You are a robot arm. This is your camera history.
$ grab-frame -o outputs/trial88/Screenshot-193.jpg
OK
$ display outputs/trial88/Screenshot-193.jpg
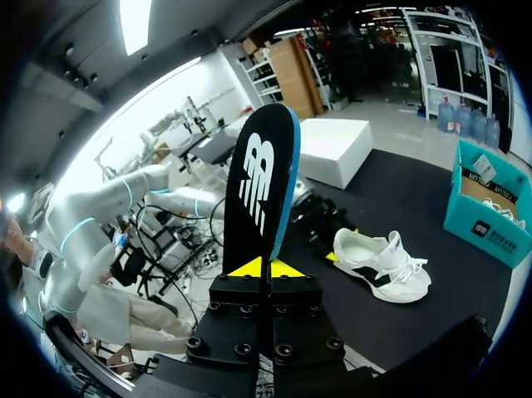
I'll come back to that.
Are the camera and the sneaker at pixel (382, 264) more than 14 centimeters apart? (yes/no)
yes
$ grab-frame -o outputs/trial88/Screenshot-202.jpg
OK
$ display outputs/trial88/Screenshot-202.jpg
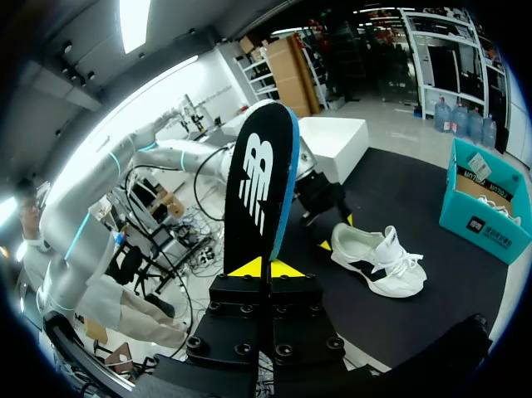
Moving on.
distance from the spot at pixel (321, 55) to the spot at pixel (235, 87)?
278 centimeters
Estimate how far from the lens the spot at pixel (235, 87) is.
440 centimeters
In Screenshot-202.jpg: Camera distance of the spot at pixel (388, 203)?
49 centimeters
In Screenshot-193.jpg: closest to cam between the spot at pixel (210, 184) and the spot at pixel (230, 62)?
the spot at pixel (210, 184)
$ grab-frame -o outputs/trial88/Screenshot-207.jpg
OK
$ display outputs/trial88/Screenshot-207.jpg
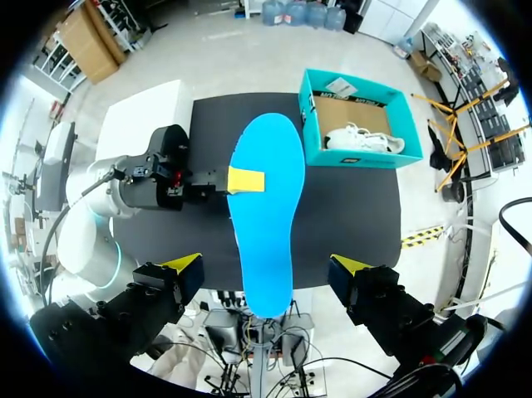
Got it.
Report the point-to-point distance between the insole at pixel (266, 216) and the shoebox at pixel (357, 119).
60 centimeters
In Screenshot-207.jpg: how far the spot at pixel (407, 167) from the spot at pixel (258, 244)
190 centimeters
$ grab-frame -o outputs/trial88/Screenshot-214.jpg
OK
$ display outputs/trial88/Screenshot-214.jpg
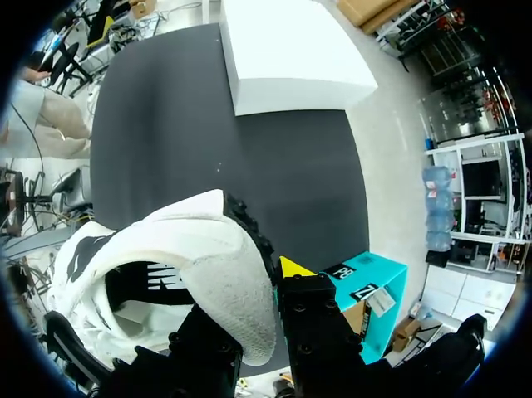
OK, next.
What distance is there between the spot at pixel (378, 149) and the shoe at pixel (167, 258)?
150 centimeters
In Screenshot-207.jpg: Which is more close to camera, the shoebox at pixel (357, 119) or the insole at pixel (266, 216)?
the insole
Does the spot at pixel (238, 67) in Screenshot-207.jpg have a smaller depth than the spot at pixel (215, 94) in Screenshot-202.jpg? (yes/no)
yes
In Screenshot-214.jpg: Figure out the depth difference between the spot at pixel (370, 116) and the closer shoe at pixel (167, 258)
110 centimeters
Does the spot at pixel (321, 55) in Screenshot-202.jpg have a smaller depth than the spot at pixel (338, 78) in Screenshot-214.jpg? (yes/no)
no
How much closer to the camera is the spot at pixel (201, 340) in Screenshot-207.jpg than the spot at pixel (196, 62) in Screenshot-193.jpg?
233 centimeters
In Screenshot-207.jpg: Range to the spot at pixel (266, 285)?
19 centimeters
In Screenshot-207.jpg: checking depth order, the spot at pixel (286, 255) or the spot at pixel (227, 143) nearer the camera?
the spot at pixel (286, 255)
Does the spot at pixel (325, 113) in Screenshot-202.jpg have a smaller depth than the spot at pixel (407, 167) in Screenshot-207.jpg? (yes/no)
no
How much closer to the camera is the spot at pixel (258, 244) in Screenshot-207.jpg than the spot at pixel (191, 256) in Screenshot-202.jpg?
162 centimeters
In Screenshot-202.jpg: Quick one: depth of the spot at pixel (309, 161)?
36 centimeters
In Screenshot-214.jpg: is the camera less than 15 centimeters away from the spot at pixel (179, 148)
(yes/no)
no
